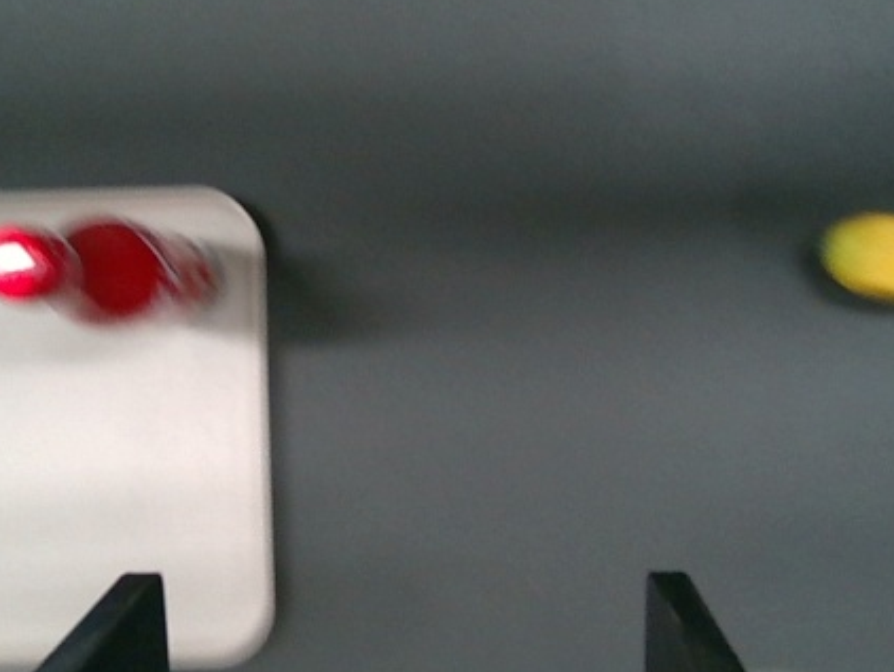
What's the offset between my fingertips and the bottle at (x=106, y=272), per axis of my own frame? (Unit: metres) Count left and down and forward as positive.
Answer:
(0.133, -0.043, 0.190)
